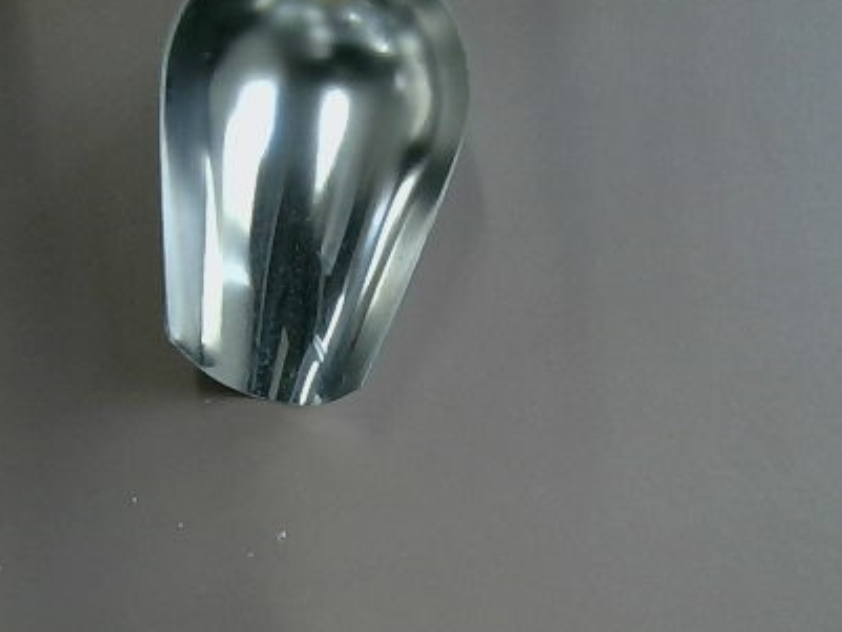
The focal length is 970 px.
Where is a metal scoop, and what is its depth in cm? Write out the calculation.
Location: (313, 68)
Endpoints: (162, 178), (446, 178)
Apparent span = 446 - 162 = 284 px
Actual span ≈ 9.1 cm
Depth = focal length × actual span / apparent span = 970 × 9.1 / 284 = 31.1 cm
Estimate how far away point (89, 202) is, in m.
0.344
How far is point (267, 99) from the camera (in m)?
0.315
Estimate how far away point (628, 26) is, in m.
0.340
